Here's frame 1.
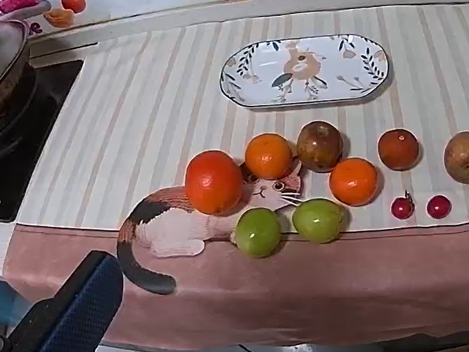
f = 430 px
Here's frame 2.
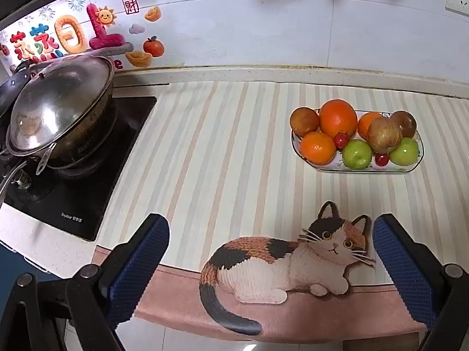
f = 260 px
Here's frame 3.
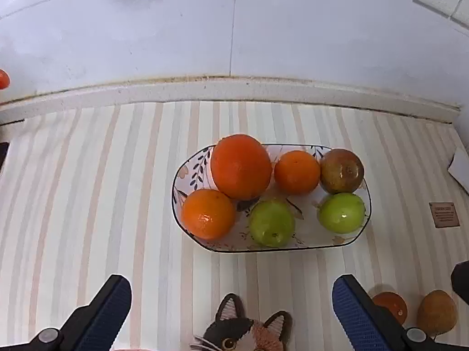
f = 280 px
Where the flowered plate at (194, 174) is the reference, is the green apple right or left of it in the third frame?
right
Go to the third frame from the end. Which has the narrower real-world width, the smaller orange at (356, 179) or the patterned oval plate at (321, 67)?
the smaller orange
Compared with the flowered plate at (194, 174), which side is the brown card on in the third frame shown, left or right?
right
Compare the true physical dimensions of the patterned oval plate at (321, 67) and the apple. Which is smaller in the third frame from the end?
the apple
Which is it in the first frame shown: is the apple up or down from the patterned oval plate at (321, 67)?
down
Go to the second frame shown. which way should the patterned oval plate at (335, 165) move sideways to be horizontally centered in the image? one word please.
left
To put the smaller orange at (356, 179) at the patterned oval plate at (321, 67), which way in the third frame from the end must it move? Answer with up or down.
up
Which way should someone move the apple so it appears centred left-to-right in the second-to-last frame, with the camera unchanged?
left
